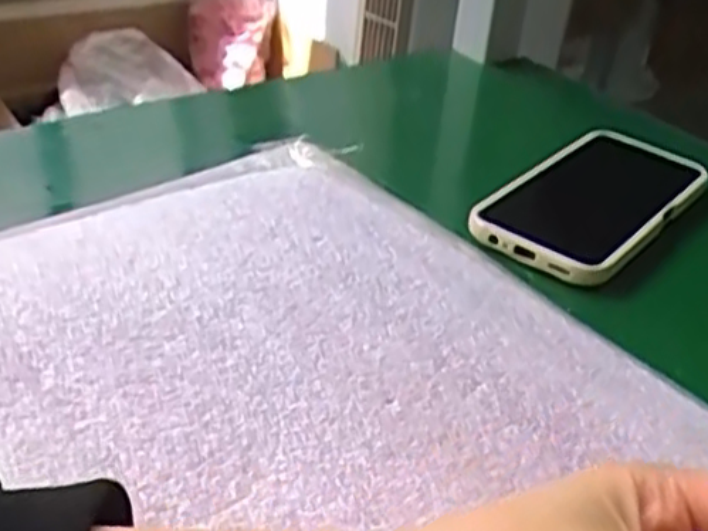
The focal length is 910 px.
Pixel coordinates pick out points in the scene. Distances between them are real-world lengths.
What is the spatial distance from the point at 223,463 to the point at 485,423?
9.9cm

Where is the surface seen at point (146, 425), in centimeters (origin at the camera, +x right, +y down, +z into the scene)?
(-7.6, 5.9, 34.0)

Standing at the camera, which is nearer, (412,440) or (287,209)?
(412,440)

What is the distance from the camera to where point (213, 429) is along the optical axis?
341 millimetres

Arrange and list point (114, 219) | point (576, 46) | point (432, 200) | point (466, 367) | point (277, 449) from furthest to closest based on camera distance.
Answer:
point (576, 46), point (432, 200), point (114, 219), point (466, 367), point (277, 449)

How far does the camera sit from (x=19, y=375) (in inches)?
13.90

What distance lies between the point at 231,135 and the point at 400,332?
38.7 centimetres

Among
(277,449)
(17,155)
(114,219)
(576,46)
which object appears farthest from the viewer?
(576,46)

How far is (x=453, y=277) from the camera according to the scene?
42.5 centimetres

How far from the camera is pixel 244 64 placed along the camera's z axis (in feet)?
6.542

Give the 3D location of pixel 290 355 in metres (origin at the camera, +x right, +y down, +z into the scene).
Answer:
(-0.026, 0.037, 0.374)

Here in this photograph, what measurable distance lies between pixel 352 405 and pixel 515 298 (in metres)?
0.110

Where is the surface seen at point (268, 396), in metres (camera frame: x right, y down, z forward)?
(-0.033, 0.051, 0.355)

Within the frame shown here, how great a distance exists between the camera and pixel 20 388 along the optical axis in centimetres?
34.6

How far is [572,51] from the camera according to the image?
2.374 m

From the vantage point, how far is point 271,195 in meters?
0.486

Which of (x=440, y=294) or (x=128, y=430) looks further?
(x=440, y=294)

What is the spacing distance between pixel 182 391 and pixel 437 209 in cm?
49.5

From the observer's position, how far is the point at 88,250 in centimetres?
42.0

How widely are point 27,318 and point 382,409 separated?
0.149 metres

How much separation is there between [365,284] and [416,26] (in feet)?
4.664

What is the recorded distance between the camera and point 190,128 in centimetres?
66.1

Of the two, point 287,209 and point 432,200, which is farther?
point 432,200
